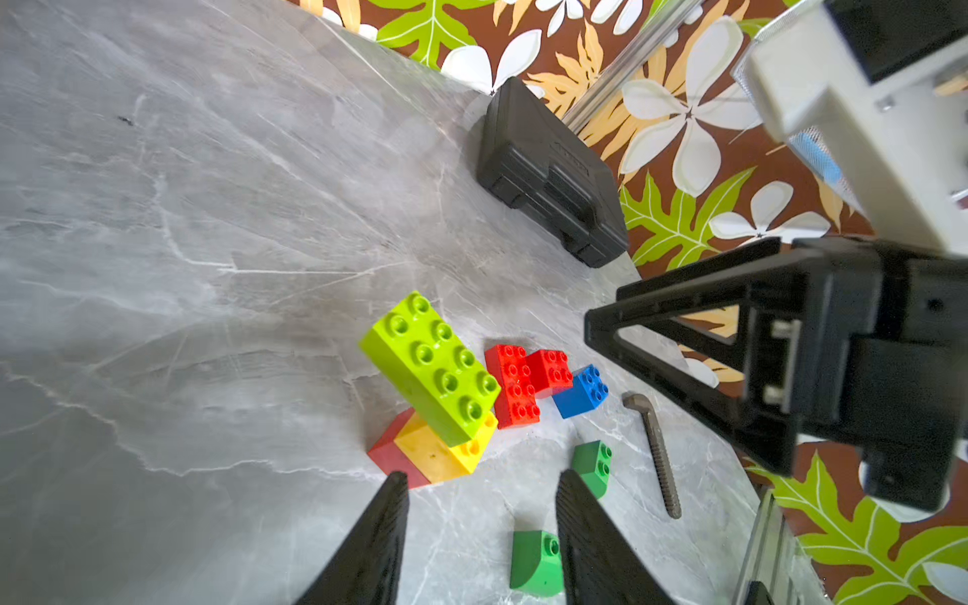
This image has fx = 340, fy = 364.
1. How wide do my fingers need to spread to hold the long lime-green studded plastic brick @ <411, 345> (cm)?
roughly 3.4 centimeters
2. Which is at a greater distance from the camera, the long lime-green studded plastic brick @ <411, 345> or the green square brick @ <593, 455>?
the green square brick
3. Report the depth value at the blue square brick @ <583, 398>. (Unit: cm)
roughly 31.2 centimeters
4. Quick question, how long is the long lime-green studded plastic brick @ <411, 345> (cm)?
roughly 6.0 centimeters
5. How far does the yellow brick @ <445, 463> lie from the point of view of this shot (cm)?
roughly 16.7 centimeters
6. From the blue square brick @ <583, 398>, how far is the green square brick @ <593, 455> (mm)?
roughly 46 millimeters
